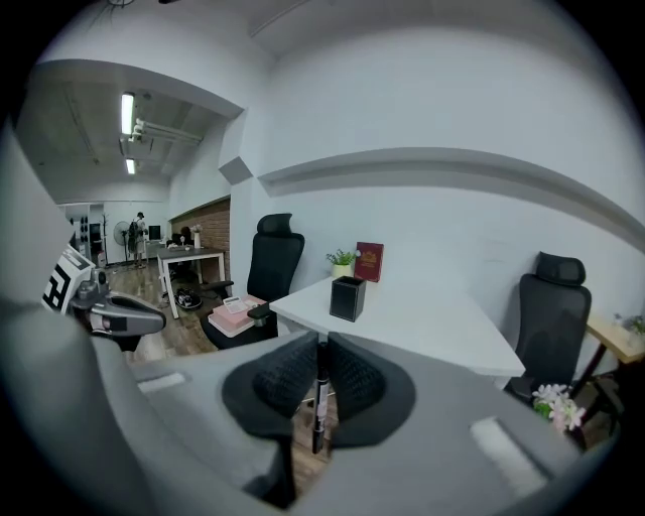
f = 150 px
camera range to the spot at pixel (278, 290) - 1.008 m.
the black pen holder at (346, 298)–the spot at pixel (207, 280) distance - 2.886 m.
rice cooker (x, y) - No rice cooker visible.
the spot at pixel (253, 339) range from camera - 0.730 m.
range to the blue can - No blue can in this image.
